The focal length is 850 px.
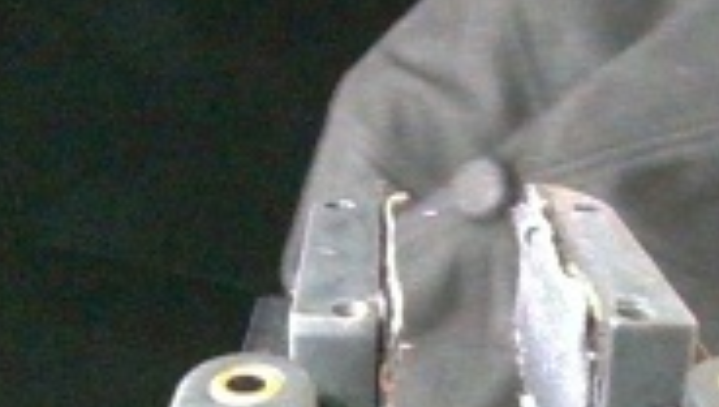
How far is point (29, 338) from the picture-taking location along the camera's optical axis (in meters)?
1.192

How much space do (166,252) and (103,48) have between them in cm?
30.3

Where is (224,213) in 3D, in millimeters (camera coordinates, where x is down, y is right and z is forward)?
(15, -201, 1280)

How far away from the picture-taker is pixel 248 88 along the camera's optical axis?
1.274m

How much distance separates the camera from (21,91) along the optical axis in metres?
1.153

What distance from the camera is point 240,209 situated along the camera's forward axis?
1.289m

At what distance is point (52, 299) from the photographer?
119.8 centimetres

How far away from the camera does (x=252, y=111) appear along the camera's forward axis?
4.197 feet

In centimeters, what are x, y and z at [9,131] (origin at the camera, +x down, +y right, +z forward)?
(-9.7, -47.0, 115.2)

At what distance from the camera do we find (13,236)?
116.9 centimetres

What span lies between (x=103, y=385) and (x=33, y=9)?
0.536 metres

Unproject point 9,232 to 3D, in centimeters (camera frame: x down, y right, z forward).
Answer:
(4.0, -47.6, 116.7)

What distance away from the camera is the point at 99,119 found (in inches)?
47.10

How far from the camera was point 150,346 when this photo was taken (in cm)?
126.1
